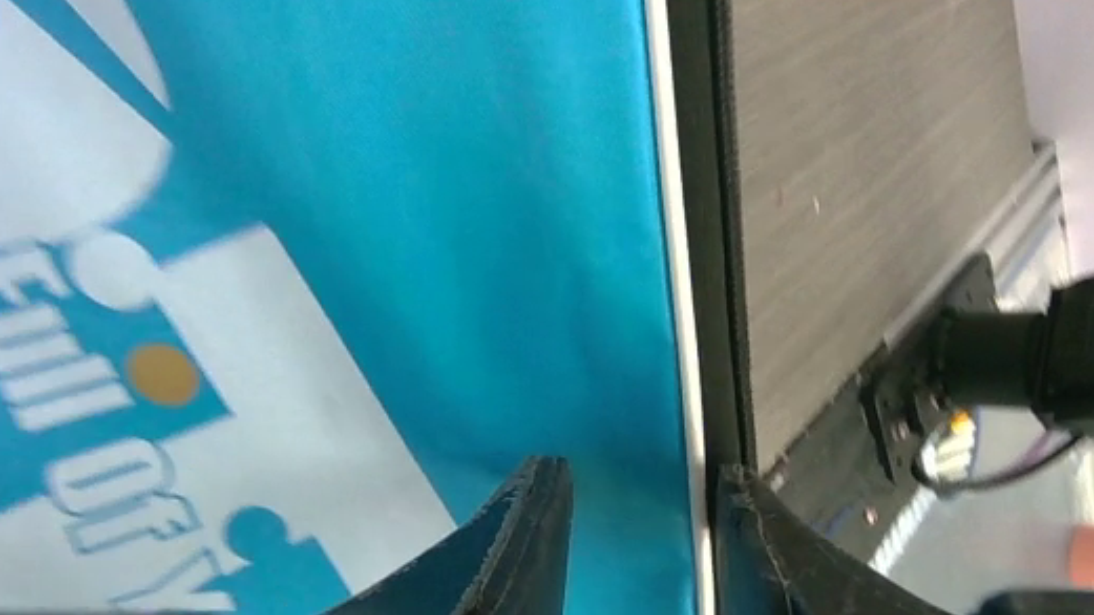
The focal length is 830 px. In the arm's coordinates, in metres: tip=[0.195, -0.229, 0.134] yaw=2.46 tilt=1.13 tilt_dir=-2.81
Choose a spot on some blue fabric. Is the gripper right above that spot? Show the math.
Blue fabric: at (402, 55)
Going straight down, the gripper lands at: (601, 472)
Error right in the image ~ -0.034 m
Error up in the image ~ 0.073 m
Image right, in the arm's axes = (cos(yaw), sin(yaw)) = (cos(2.46), sin(2.46)) = (-0.777, 0.630)
Image up, in the arm's axes = (-sin(yaw), cos(yaw)) = (-0.630, -0.777)
Move = error right * image right + error up * image up = -0.034 * (-0.777, 0.630) + 0.073 * (-0.630, -0.777) = (-0.020, -0.078) m
Target = tip + move = (0.195, -0.229) + (-0.020, -0.078) = (0.175, -0.307) m
Distance to move = sqrt((-0.020)**2 + (-0.078)**2) = 0.081 m
Lined up (within 0.02 m)? 0.081 >= 0.02, so no
